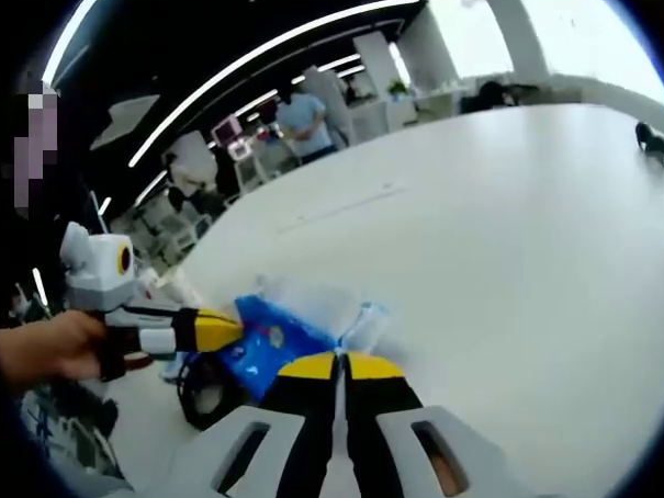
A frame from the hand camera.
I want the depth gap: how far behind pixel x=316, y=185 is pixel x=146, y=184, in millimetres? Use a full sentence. Pixel x=146, y=184 is farther from the camera than pixel x=316, y=185 by 3461 millimeters.
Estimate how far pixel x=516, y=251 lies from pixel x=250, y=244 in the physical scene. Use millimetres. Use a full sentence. The estimated distance from pixel x=516, y=251 to pixel x=250, y=244 is 514 millimeters.
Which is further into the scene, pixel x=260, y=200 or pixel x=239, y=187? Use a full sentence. For pixel x=260, y=200 versus pixel x=239, y=187, the deeper object is pixel x=239, y=187.
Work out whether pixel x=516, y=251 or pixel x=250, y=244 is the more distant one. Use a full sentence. Of the pair pixel x=516, y=251 and pixel x=250, y=244, the one farther out is pixel x=250, y=244.
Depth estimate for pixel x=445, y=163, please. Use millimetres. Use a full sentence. The estimated depth of pixel x=445, y=163 from the camera is 437 millimeters.
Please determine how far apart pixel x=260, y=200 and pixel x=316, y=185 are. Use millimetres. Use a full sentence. The distance from pixel x=260, y=200 to pixel x=316, y=185 is 297 millimeters.
